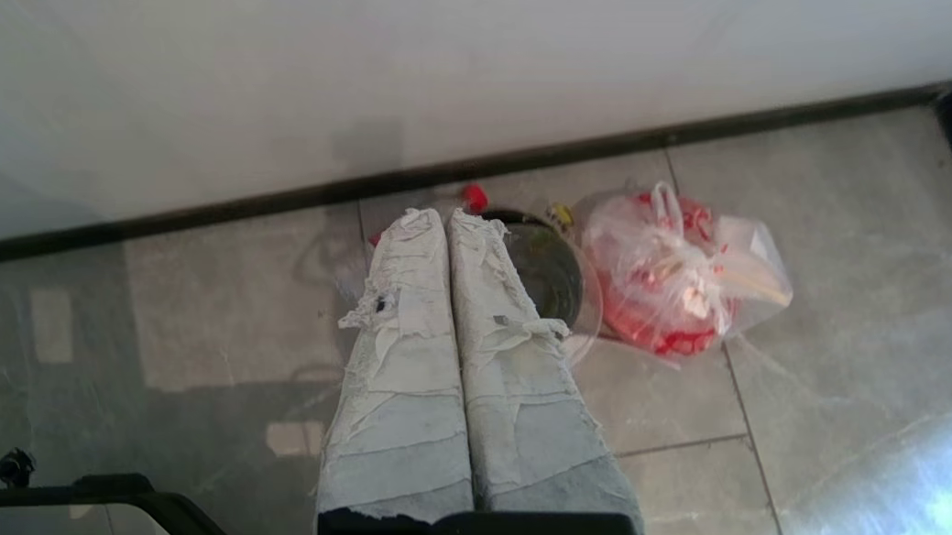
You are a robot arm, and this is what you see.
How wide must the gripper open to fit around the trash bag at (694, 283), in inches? 7.5 inches
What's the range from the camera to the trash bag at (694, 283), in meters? 0.618 meters
